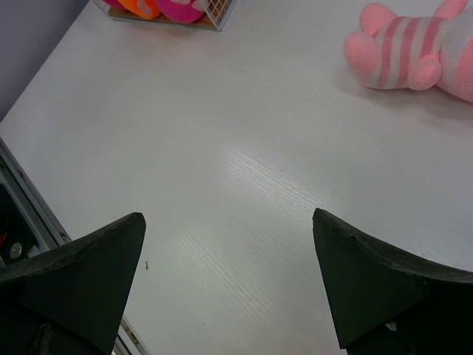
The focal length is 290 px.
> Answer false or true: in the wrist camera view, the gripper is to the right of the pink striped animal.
false
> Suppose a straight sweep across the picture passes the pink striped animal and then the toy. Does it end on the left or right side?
left
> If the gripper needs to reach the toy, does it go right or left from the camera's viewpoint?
left
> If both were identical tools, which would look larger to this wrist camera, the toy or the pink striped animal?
the pink striped animal
